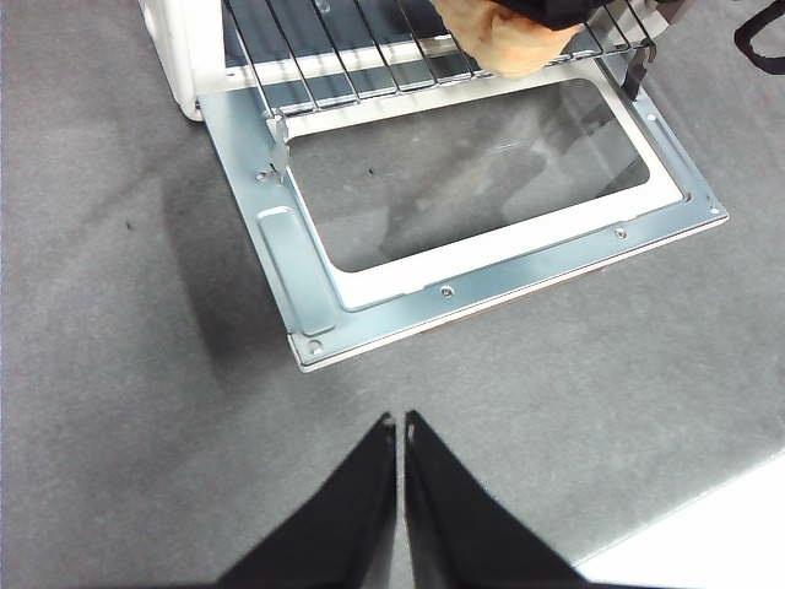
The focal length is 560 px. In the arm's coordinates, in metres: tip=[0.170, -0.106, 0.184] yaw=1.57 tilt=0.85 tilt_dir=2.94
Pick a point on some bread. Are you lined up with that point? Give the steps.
Bread: pixel (510, 46)
Going straight down, the gripper lands at: (332, 498)
Error right in the picture ~ 0.070 m
Error up in the picture ~ 0.205 m
Picture right, in the arm's axes = (cos(yaw), sin(yaw)) = (cos(1.57), sin(1.57)) = (0.001, 1.000)
Picture up, in the arm's axes = (-sin(yaw), cos(yaw)) = (-1.000, 0.001)
Move = error right * picture right + error up * picture up = 0.070 * (0.001, 1.000) + 0.205 * (-1.000, 0.001) = (-0.205, 0.070) m
Target = tip + move = (0.170, -0.106) + (-0.205, 0.070) = (-0.035, -0.036) m
Distance to move = sqrt((-0.205)**2 + 0.070**2) = 0.217 m
Lined up (within 0.02 m)? 0.217 >= 0.02, so no
